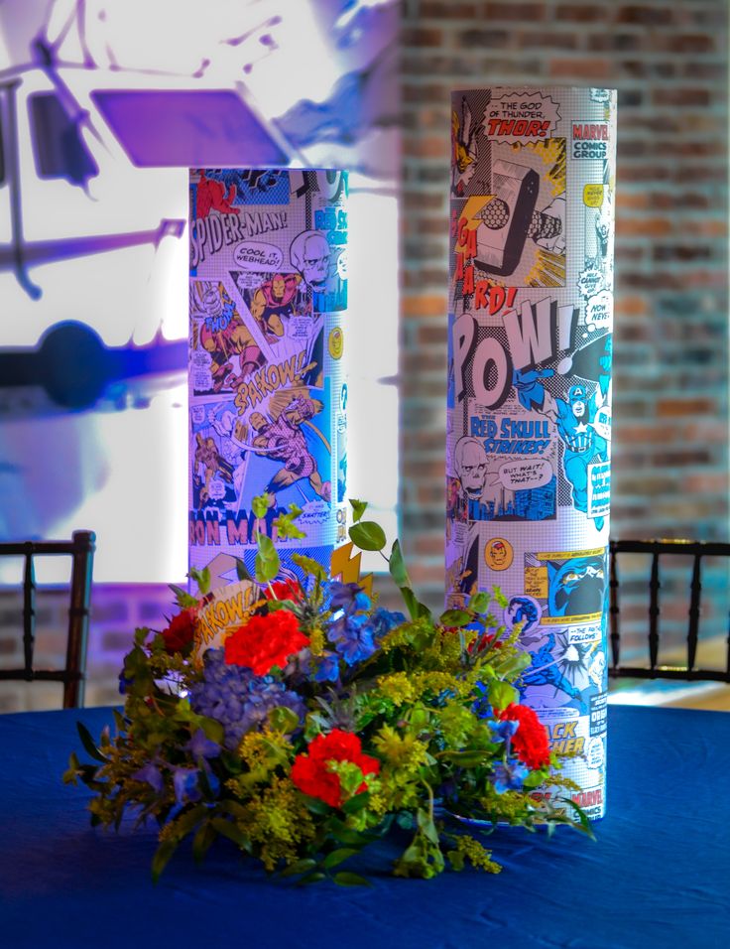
Is the floral centerpiece's width under 0.17 m? (yes/no)
no
Depth of the floral centerpiece from the viewer in meters?
1.8
Is the red carnation at pixel 318,769 more than 0.03 m in width? (yes/no)
yes
